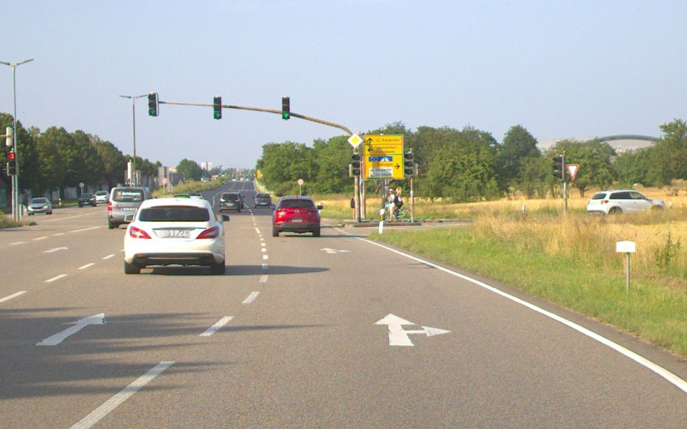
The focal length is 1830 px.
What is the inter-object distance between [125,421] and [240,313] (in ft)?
35.6

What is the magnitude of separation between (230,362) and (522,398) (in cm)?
363

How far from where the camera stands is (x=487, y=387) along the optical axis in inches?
572

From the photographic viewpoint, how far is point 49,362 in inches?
643

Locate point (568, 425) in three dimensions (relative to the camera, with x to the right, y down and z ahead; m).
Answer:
(1.48, 1.38, 11.95)

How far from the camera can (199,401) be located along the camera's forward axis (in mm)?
13338

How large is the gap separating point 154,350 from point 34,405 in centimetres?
448

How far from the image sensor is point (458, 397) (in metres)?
13.8

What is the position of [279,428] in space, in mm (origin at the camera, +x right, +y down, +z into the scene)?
(-411, 1368, 11770)

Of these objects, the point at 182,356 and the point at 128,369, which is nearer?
the point at 128,369

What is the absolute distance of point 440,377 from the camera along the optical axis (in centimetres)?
1531

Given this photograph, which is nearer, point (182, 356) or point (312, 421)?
point (312, 421)

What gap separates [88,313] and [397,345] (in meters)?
6.01

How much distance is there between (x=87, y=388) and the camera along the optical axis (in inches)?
562

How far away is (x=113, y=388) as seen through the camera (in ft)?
46.8

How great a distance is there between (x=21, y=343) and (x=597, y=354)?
224 inches

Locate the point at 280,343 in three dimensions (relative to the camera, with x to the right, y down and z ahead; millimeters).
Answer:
(-636, 1302, 18540)

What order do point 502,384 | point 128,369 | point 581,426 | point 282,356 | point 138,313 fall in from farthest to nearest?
point 138,313 → point 282,356 → point 128,369 → point 502,384 → point 581,426

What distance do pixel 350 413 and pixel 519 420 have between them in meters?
1.20

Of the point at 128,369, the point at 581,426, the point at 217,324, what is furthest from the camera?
the point at 217,324

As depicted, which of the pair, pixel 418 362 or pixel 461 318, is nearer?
pixel 418 362

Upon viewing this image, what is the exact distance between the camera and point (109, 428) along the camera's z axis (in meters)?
11.9

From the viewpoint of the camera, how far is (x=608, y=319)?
875 inches
